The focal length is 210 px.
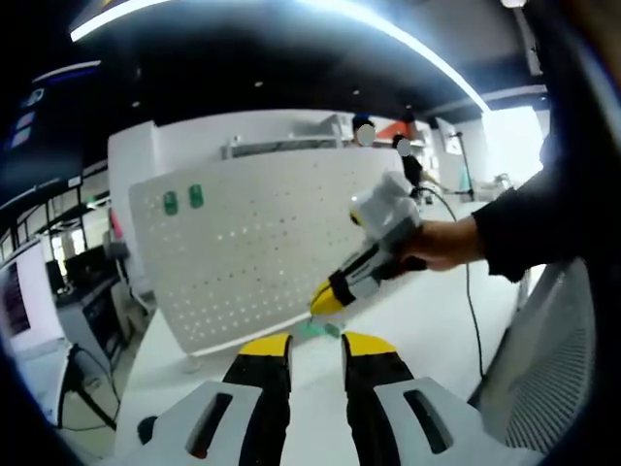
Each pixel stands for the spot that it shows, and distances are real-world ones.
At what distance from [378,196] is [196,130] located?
2.966m

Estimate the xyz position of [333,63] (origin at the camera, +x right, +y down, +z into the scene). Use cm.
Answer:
(26.5, -230.3, 201.7)

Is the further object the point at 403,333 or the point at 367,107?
the point at 367,107

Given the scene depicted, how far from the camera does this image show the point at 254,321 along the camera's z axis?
0.400m

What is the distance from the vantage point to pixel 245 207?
37.6cm

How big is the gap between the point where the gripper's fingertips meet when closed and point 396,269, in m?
0.139

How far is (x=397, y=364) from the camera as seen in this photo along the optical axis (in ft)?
0.224

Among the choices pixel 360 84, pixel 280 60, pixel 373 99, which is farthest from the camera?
pixel 373 99

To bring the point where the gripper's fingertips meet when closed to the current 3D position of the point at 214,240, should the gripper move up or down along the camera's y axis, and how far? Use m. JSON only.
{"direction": "up", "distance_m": 0.044}

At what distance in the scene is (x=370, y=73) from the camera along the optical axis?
229.4cm

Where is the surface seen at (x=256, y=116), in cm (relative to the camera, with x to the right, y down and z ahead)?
(-83.0, -176.9, 257.1)

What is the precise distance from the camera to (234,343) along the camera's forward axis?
379 millimetres

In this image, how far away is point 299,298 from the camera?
0.448m

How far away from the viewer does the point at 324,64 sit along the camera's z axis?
6.619ft

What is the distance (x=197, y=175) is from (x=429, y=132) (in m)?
5.418

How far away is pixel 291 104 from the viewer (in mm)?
2690

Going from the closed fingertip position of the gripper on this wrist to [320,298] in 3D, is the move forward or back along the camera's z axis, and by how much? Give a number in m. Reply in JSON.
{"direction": "forward", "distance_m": 0.129}

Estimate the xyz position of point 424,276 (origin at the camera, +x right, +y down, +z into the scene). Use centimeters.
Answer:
(31.3, 11.0, 51.5)

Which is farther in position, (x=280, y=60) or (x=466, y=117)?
(x=466, y=117)

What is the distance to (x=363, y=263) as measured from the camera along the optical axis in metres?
0.258

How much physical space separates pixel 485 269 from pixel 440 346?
0.335 metres

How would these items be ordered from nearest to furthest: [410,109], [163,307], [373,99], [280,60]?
1. [163,307]
2. [280,60]
3. [373,99]
4. [410,109]

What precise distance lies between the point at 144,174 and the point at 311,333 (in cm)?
282.5

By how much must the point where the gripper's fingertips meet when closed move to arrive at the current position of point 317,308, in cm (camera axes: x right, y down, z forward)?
(0.8, 3.9, 12.6)

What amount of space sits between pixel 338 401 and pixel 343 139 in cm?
307.2

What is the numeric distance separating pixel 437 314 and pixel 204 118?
315.8 cm
